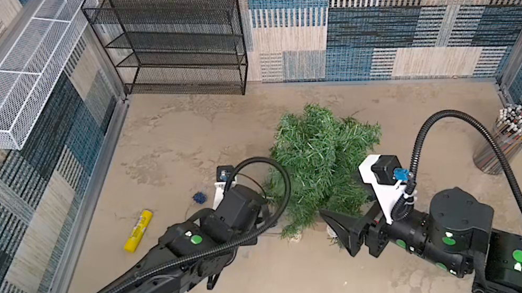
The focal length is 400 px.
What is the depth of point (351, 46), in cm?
118.0
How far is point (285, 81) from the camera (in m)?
1.27
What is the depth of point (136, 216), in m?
0.96
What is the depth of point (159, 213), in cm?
97.1
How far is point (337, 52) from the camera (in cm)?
119.7
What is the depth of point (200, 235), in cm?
57.1
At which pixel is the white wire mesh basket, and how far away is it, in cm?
(1, 118), 70.9 cm
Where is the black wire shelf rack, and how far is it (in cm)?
(161, 34), 113.1 cm
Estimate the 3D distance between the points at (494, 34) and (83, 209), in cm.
121.9
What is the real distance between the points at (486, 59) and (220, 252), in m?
1.03
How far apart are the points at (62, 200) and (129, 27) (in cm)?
48.2
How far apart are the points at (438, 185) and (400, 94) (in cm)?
31.7
